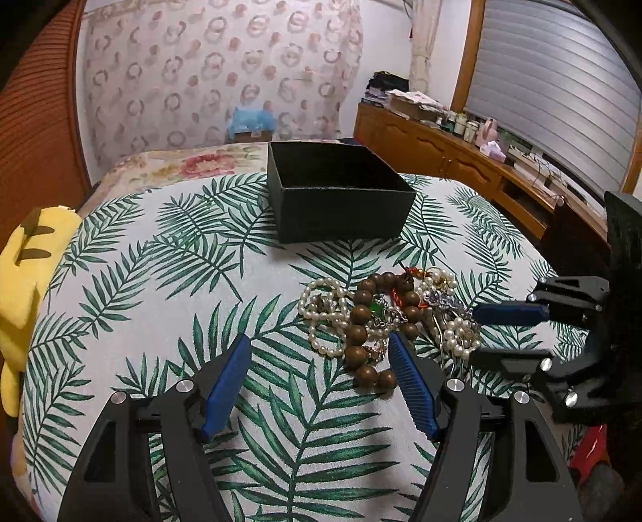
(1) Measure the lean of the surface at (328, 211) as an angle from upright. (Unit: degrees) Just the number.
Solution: 1
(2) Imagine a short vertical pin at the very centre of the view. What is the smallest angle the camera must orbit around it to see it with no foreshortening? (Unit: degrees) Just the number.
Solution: 43
